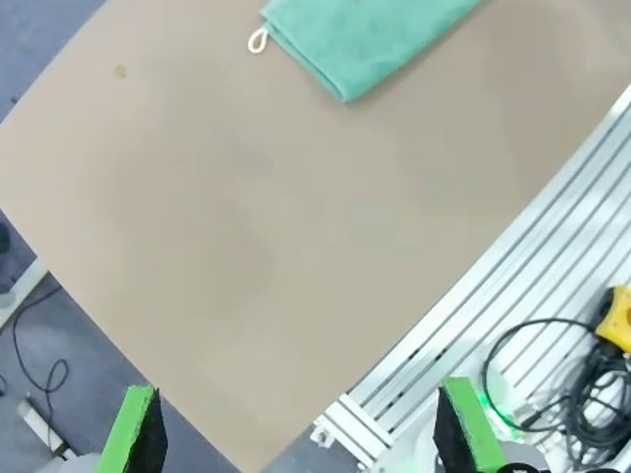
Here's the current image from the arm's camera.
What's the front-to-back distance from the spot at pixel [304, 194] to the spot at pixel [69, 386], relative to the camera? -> 94.4 cm
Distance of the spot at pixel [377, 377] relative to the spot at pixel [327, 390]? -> 15.6 cm
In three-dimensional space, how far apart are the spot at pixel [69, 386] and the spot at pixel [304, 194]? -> 135.0 cm
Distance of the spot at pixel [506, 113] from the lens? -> 61.8 cm
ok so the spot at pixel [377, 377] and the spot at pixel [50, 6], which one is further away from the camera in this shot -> the spot at pixel [50, 6]
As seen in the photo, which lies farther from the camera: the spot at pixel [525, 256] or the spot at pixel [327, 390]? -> the spot at pixel [525, 256]
